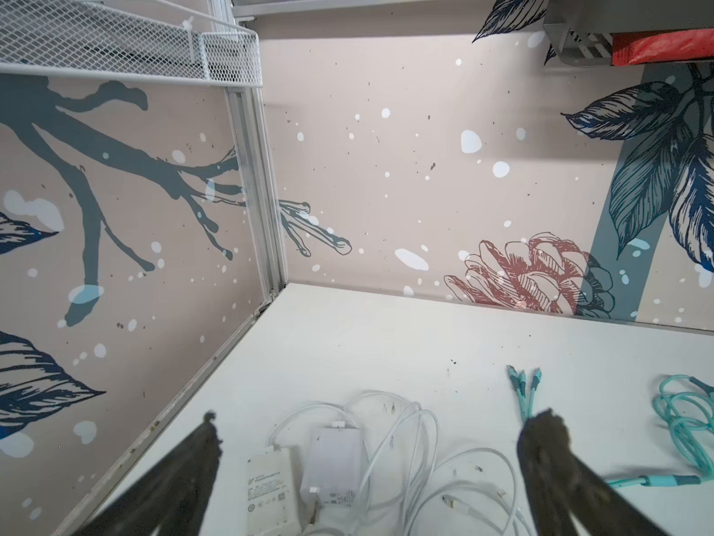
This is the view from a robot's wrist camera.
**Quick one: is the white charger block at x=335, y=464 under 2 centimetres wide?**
No

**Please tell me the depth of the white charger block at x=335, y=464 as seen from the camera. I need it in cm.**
Close to 26.6 centimetres.

